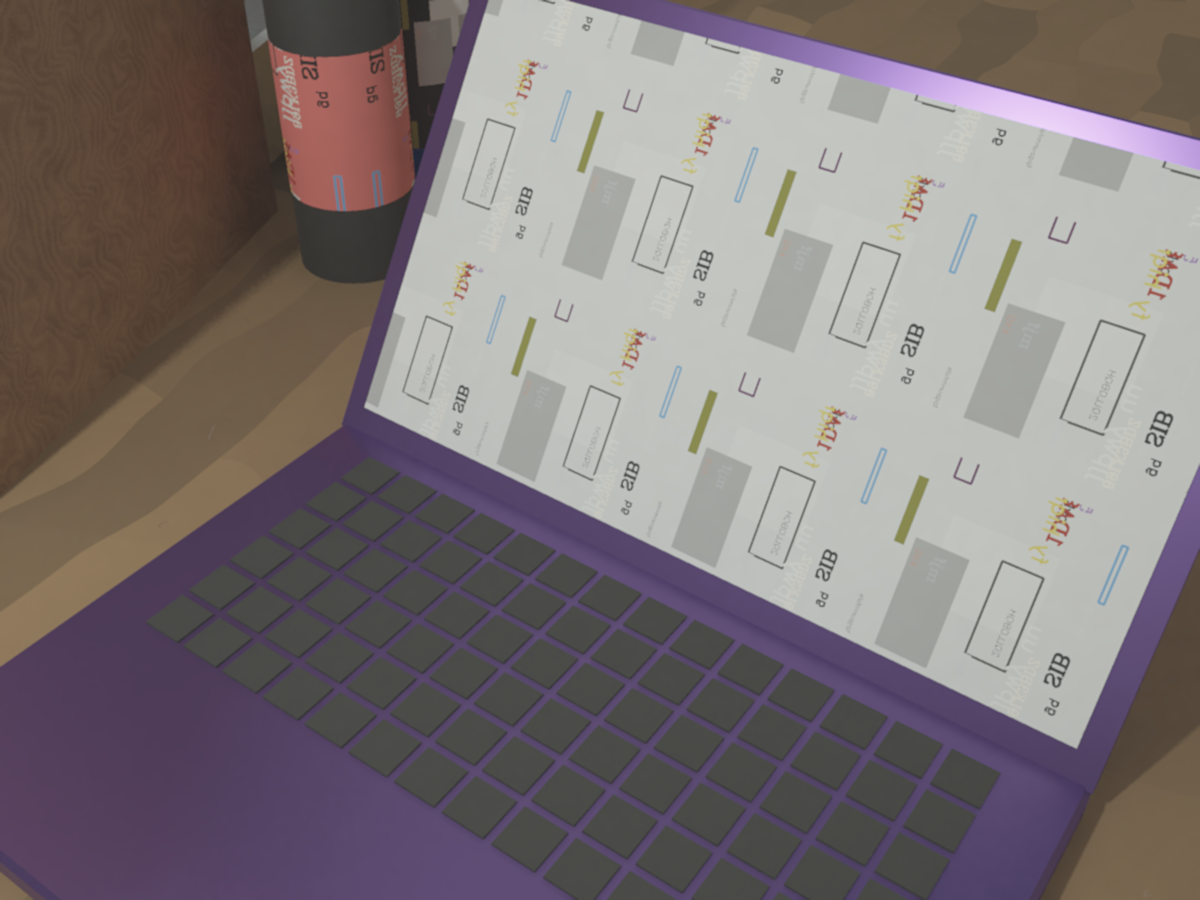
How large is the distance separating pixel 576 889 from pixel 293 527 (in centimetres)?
18.6

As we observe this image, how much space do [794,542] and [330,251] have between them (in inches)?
11.91

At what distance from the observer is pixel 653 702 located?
43.0cm

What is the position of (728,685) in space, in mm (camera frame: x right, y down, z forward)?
(42, 77, 437)

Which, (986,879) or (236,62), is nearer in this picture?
(986,879)

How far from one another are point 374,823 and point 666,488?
0.508ft

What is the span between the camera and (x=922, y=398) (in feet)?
1.408

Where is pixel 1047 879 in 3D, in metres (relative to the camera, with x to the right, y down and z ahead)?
(0.129, 0.124, 0.383)

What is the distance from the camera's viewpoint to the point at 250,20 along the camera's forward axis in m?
0.829

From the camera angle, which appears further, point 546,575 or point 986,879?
point 546,575

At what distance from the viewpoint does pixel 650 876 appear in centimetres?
38.0

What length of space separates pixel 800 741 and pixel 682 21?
0.251 meters

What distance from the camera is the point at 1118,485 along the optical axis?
40.0 centimetres

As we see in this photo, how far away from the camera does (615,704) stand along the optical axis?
0.430 metres

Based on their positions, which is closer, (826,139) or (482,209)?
(826,139)

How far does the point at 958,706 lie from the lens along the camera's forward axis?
425 millimetres

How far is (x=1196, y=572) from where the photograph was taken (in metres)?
0.497
